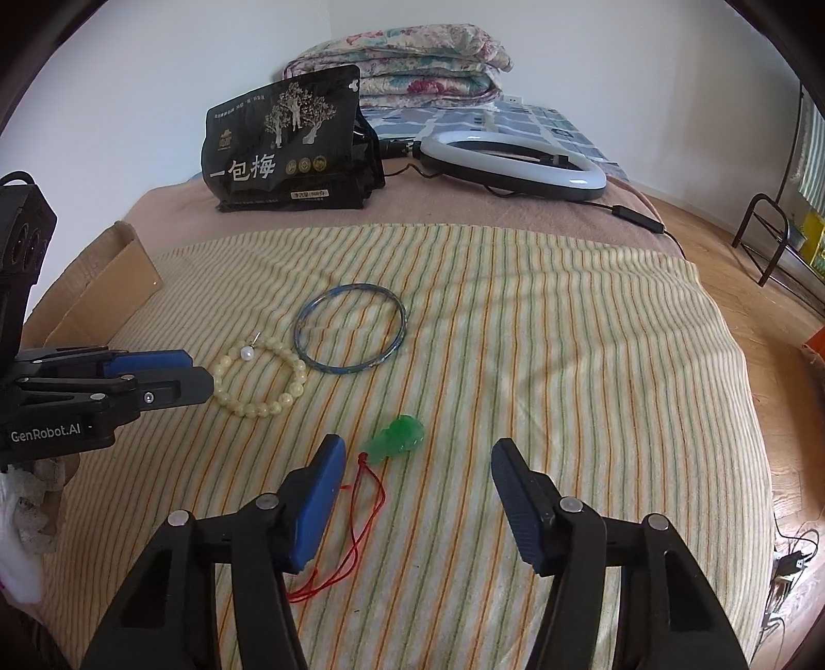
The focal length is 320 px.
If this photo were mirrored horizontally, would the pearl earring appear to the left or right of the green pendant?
Right
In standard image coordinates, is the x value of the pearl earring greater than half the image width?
No
